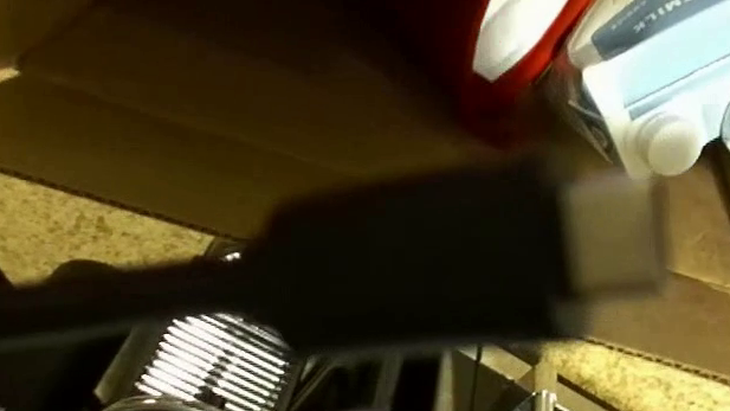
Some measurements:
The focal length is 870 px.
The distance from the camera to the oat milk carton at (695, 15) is 326 millimeters.
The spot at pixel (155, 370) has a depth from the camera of 609 millimeters.
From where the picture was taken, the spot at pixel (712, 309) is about 313 millimeters away.
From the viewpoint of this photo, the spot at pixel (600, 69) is 337 millimeters away.
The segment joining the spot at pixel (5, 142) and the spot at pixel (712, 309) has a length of 246 millimeters.
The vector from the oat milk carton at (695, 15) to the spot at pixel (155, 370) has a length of 429 millimeters.
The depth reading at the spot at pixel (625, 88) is 338 millimeters.
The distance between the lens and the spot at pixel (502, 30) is 400 millimeters.
